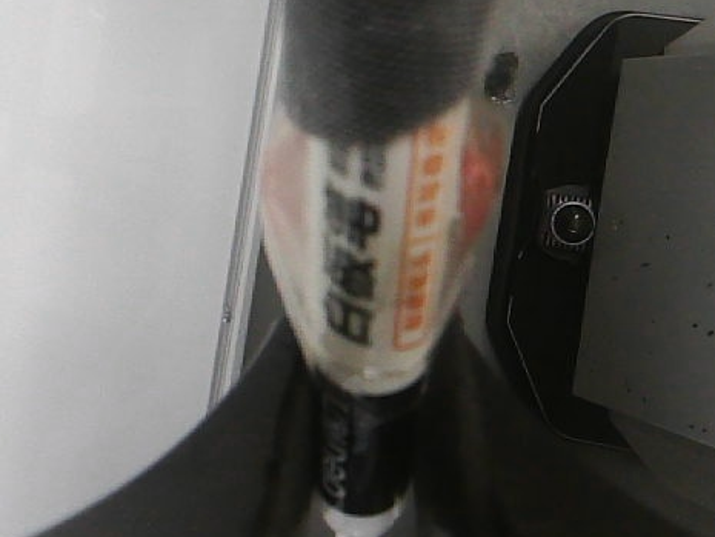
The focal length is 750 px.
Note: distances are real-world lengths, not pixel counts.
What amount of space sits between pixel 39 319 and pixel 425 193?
258mm

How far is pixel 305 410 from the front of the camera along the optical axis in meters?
0.10

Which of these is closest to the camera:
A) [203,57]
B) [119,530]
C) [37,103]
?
[119,530]

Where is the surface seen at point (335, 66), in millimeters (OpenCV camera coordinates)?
(-2, -21, 77)

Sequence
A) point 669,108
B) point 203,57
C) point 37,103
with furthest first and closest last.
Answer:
1. point 669,108
2. point 203,57
3. point 37,103

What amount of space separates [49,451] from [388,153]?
28.5 cm

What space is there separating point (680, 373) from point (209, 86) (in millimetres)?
480

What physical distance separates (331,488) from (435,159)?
0.05 metres

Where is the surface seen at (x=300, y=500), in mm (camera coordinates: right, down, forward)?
(-7, 29, 100)

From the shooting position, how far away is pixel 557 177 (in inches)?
35.32

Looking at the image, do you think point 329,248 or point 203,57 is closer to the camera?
point 329,248

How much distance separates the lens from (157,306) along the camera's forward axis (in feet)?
1.14

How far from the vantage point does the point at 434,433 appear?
10.1 cm

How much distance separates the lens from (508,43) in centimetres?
101.1

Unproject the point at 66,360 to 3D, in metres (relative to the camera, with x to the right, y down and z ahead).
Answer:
(-0.119, 0.037, 0.318)

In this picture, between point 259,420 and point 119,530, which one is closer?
point 119,530

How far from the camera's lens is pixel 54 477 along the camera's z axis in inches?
12.77

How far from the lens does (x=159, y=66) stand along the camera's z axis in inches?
12.64

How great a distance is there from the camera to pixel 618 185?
2.589 ft

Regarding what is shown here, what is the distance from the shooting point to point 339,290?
0.298 feet

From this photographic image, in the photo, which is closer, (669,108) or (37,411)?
(37,411)

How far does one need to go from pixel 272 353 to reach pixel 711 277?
1.917 ft

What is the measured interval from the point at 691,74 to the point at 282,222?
2.248ft
